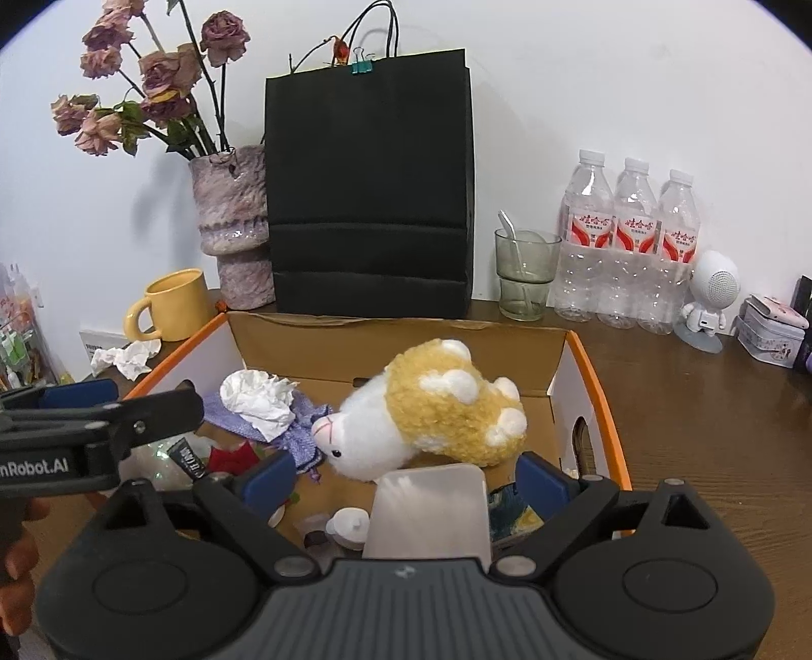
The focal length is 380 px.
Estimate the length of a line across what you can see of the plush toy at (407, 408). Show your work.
True span ≈ 13.6 cm
Edges: (316, 420), (519, 395)
Span in pixels = √((519 - 316)² + (420 - 395)²) = 205 px
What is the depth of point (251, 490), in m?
0.099
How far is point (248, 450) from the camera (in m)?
0.227
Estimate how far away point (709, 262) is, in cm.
36.7
